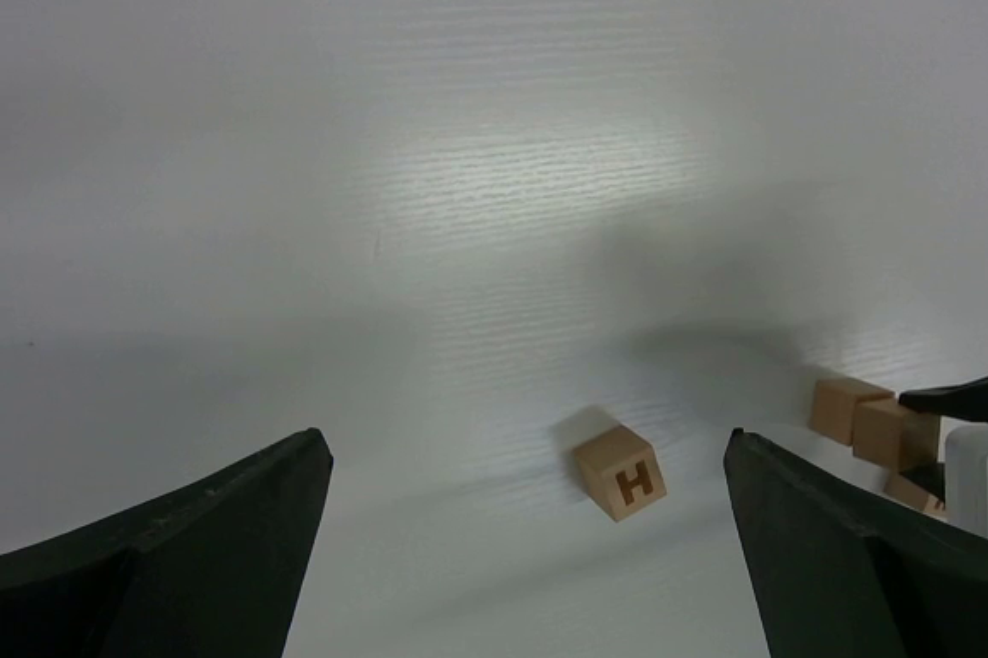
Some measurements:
Input: With pixel x growing to the right, is the x of the plain wood block located at <894, 438> minus the x of the small light-brown wooden cube located at <617, 464> positive or negative?
Output: positive
Input: Which side of the plain wood block located at <894, 438> would I tap, right or left as seen in the image, to move it closer to the small light-brown wooden cube located at <617, 464>?
Output: right
